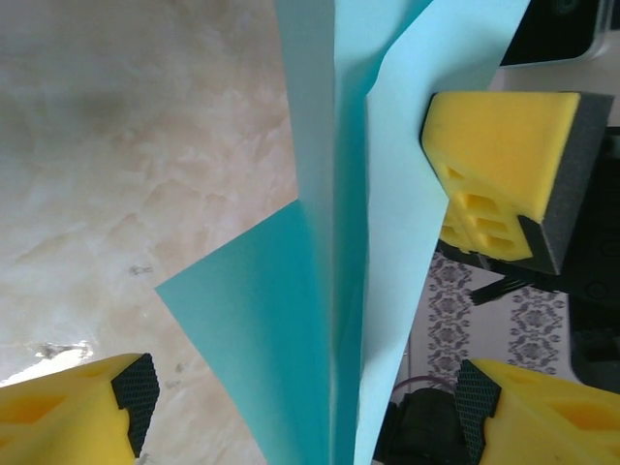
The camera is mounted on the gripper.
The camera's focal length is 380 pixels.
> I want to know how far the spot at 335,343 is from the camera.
107 mm
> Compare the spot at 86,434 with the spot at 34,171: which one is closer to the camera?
the spot at 86,434
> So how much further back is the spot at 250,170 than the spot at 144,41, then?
84 mm
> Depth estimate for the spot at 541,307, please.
584 mm
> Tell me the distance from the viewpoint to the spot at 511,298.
603 mm
